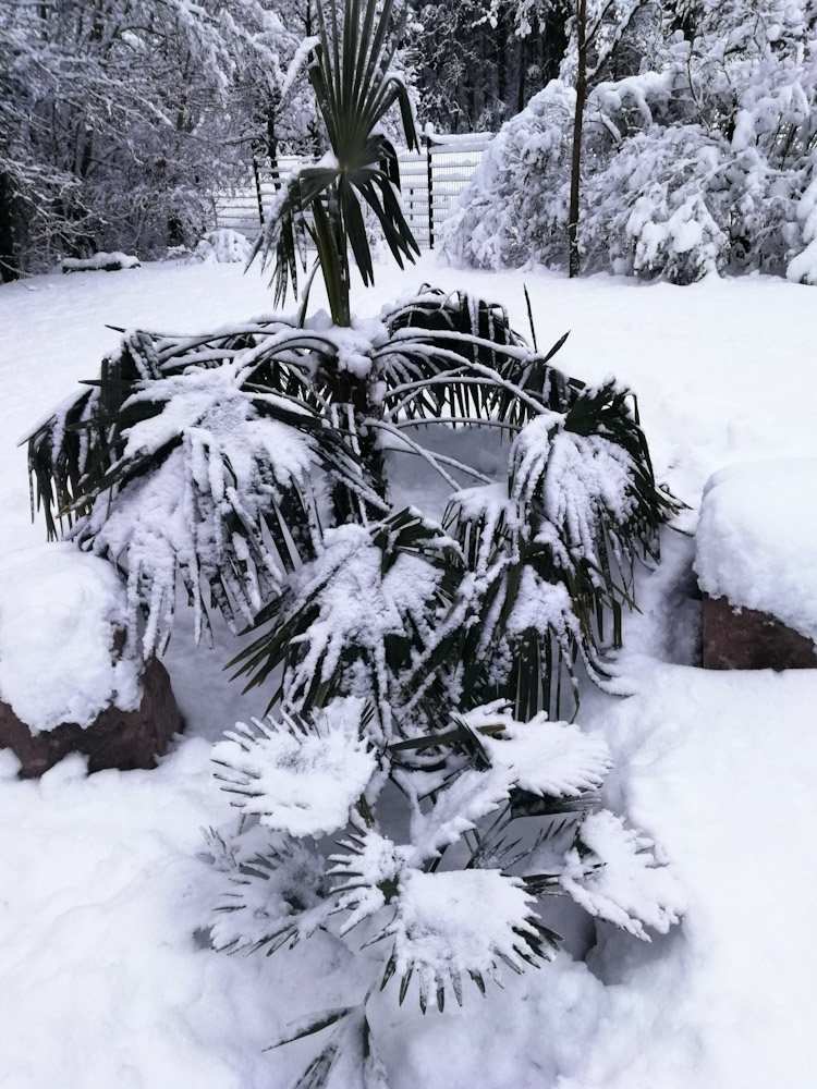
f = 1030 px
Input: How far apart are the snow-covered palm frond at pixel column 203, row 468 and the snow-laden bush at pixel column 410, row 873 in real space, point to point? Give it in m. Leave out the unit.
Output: 0.88
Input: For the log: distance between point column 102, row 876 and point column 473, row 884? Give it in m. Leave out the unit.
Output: 0.77
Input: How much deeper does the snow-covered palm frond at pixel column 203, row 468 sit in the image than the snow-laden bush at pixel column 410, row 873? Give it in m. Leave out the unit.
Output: 0.39
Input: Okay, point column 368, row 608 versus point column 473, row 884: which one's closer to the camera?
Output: point column 473, row 884
